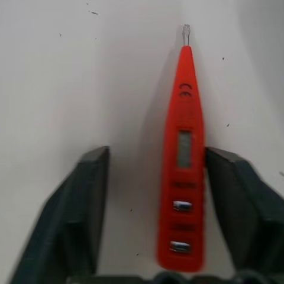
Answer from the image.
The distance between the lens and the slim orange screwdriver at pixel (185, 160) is 0.09 m.
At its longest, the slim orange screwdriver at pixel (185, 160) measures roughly 0.09 m.
